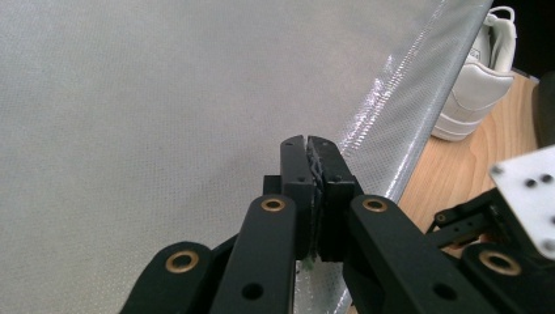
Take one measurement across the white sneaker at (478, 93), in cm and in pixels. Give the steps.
True span ≈ 15.5 cm
Edges: (456, 140), (514, 18)
Apparent span = √((514 - 456)² + (140 - 18)²) = 135 px
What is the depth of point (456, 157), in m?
0.358
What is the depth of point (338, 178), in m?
0.081
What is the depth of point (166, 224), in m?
0.122
